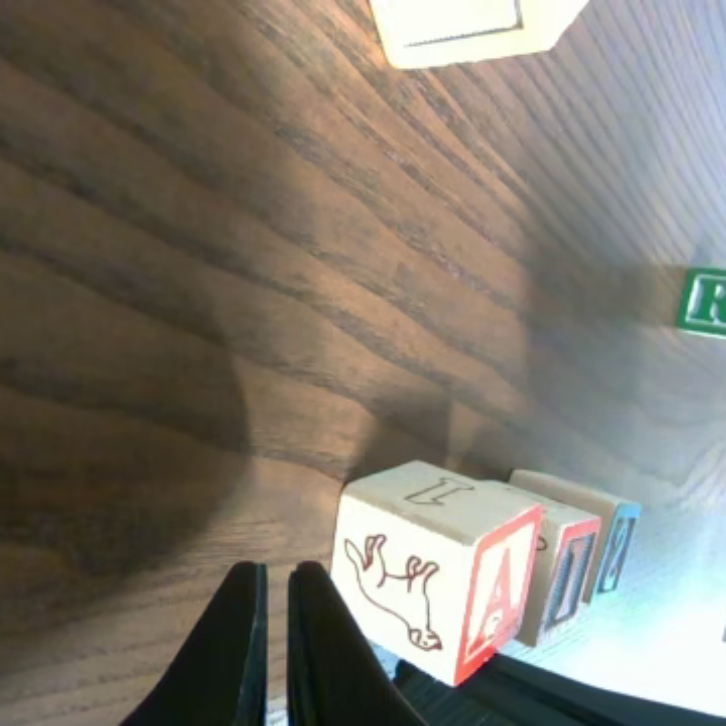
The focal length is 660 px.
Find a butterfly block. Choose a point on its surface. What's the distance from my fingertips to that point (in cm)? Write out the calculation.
Where the fingertips would meet: pixel (266, 595), depth ~ 9.5 cm
Butterfly block: pixel (436, 527), depth ~ 11.8 cm
Forward = object depth - fingertip depth = 11.8 - 9.5 = 2.3 cm
Right of the fingertips ~ 3.0 cm
Down from the fingertips ~ -0.4 cm
Straight-line distance = sqrt(forward**2 + right**2 + down**2) = sqrt(2.3**2 + 3.0**2 + (-0.4)**2) = 3.8 cm
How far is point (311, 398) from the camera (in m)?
0.121
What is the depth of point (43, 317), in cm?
8.0
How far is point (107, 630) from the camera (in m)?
0.097
